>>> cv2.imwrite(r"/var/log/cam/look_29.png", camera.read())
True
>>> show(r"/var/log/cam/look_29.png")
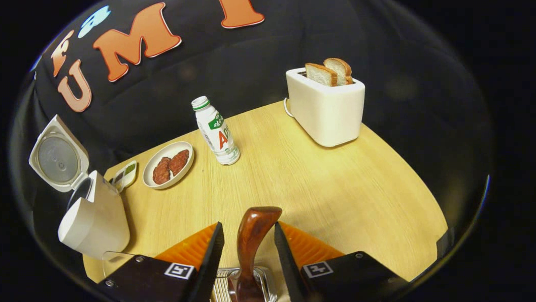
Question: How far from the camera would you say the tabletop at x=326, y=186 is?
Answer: 0.297m

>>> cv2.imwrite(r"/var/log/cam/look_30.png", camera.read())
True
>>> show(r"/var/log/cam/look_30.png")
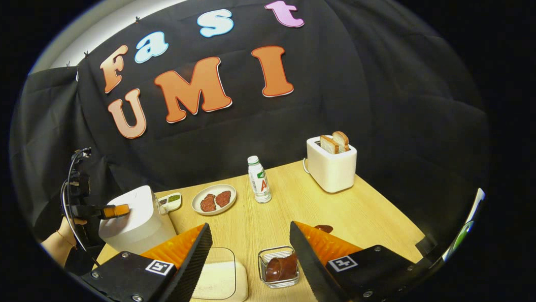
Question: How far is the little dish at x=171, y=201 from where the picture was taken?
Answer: 0.671m

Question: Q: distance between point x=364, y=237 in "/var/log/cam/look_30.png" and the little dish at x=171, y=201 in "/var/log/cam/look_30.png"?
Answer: 0.813m

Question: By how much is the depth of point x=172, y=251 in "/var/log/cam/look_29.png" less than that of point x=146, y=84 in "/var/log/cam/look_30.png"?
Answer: 0.559m

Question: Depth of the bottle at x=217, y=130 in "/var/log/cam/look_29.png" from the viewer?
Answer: 0.336m

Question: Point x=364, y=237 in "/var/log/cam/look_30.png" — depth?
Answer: 0.306m

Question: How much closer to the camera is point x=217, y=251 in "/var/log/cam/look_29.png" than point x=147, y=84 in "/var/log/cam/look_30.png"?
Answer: 0.536m

